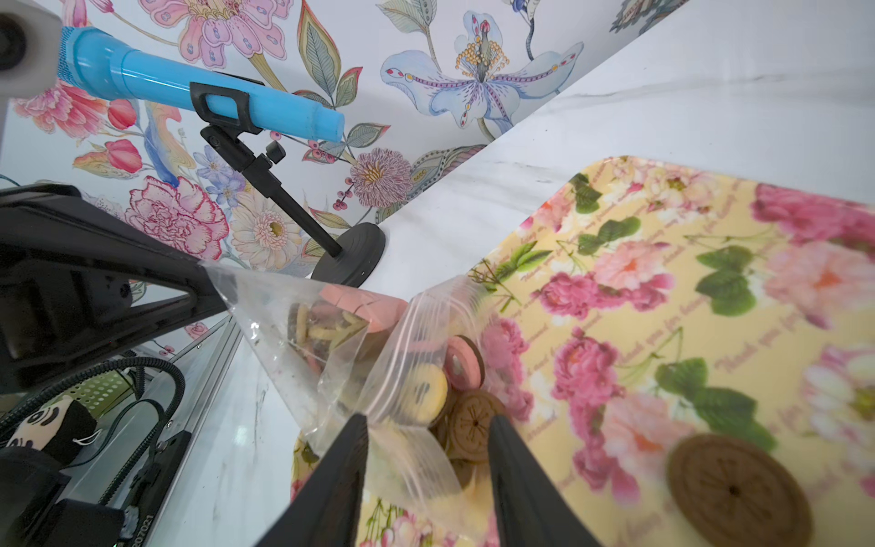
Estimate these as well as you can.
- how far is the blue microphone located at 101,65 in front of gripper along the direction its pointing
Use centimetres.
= 21.2
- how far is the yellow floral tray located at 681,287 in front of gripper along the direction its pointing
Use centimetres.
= 6.1
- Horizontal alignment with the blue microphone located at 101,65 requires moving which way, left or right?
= left
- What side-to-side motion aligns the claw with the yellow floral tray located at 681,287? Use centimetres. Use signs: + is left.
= -11.8
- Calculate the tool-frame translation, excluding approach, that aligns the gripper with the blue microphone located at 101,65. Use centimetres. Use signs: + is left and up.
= (25.6, 10.9)
